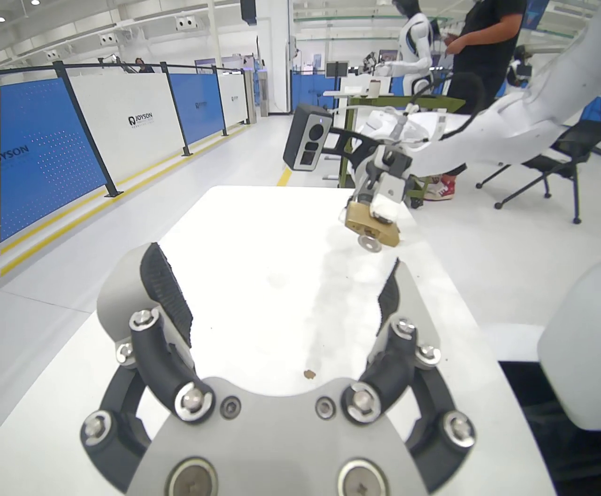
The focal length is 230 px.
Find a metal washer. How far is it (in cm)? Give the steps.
Position in the image: (368, 242)
Opposite edges: (357, 238), (380, 249)
Size in the image = √((380 - 357)² + (249 - 238)²) = 25 px
Physical size ≈ 2.2 cm
Depth = focal length · physical size / size in the image = 230 · 2.2 / 25 = 20.2 cm
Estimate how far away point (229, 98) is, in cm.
413.7
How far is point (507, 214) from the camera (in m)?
1.797
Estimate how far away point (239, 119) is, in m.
4.654
